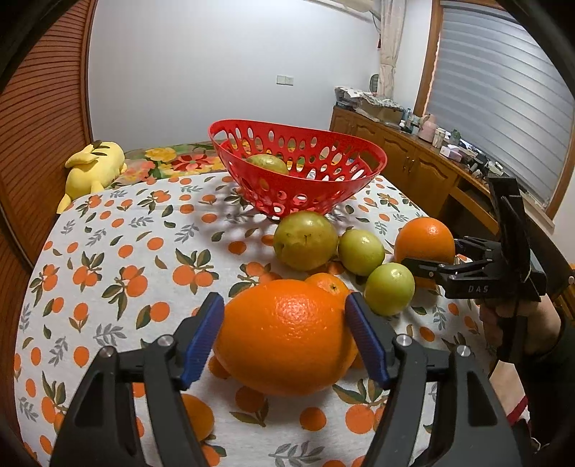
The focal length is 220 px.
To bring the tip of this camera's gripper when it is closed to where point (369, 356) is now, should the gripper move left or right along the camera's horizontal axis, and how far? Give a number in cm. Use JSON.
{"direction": "right", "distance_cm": 3.5}

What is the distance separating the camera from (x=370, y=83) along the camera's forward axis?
1908 mm

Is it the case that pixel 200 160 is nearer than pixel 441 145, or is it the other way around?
pixel 200 160

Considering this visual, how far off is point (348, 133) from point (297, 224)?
211.0 centimetres

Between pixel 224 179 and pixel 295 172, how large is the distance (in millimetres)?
128

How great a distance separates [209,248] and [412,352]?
22.1cm

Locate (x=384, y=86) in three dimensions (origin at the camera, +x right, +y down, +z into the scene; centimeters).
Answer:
(95.1, -147.7, 159.7)

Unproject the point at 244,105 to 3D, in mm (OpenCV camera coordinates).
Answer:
(-395, -1265, 1794)

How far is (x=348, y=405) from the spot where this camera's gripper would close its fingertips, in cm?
10.8

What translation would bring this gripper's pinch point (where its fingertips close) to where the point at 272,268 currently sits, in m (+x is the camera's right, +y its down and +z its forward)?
(-0.014, -0.003, 0.100)

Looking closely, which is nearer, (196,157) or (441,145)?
(196,157)

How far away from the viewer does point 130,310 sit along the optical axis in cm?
16.1

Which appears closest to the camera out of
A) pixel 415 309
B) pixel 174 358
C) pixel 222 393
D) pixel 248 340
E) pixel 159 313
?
pixel 174 358

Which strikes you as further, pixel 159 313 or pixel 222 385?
pixel 159 313

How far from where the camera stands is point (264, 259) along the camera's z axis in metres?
0.240

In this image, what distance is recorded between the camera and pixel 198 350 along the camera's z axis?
0.076m

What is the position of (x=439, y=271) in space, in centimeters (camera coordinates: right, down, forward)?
(14.5, 3.1, 17.0)

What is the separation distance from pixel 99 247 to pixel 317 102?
2367 millimetres

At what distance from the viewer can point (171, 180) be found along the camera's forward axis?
0.339 m

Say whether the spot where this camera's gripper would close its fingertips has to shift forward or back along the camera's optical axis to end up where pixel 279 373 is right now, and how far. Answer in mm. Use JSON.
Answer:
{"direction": "back", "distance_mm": 33}

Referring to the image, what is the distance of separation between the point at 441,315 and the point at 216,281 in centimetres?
26.1

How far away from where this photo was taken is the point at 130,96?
128.0 cm

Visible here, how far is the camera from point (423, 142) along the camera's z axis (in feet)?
4.484

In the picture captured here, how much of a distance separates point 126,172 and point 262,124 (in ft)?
2.936

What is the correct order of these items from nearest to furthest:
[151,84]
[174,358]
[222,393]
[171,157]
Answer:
[174,358], [222,393], [171,157], [151,84]

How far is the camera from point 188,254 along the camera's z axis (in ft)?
0.745

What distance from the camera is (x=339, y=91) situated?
188.2 centimetres
